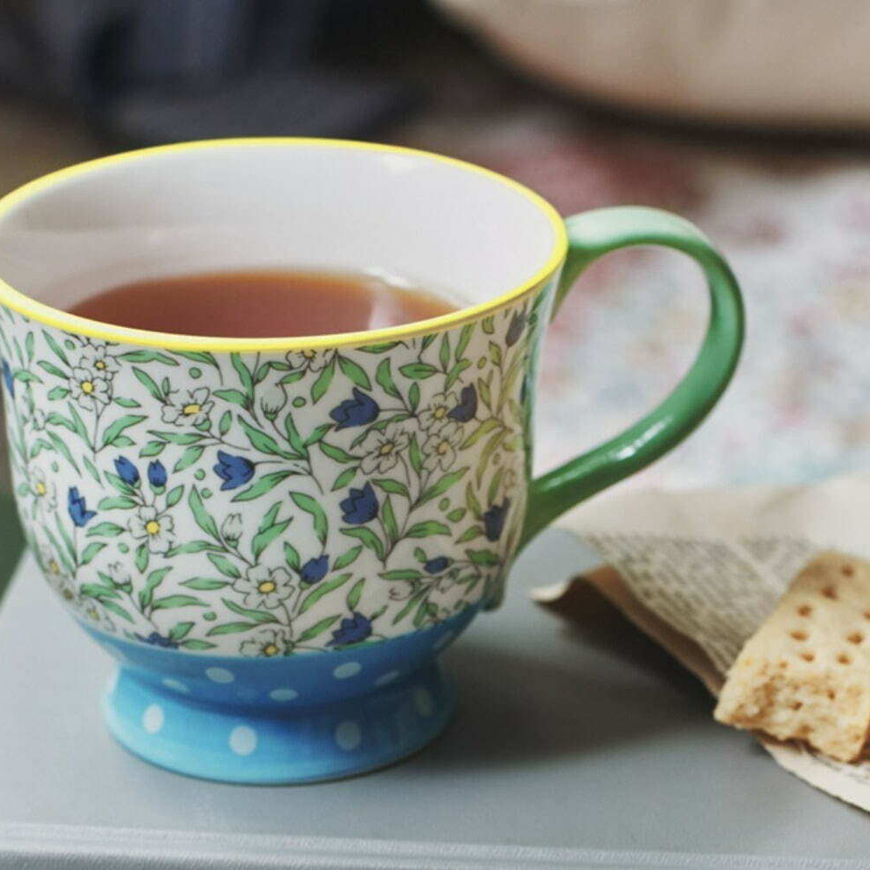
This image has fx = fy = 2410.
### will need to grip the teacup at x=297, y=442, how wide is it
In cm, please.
10.6 centimetres

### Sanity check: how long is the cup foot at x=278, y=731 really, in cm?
5.9 centimetres

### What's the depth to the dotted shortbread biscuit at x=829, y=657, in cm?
41.9 centimetres

